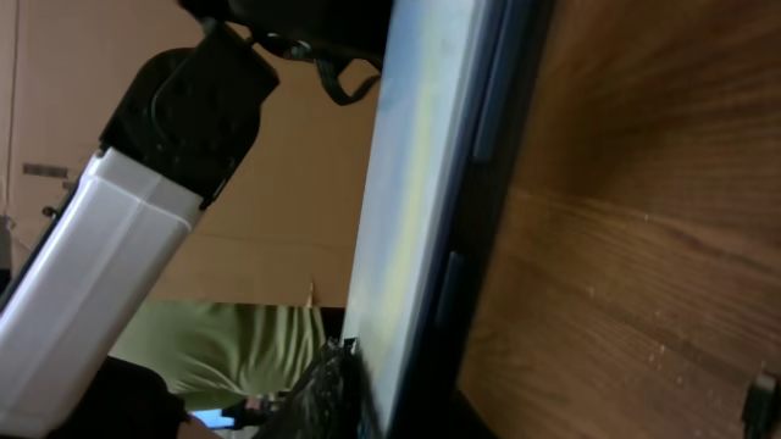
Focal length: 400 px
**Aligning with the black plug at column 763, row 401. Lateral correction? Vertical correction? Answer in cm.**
Slide 20 centimetres to the right and 10 centimetres down.

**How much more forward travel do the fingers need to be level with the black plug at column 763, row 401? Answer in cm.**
Something like 8 centimetres.

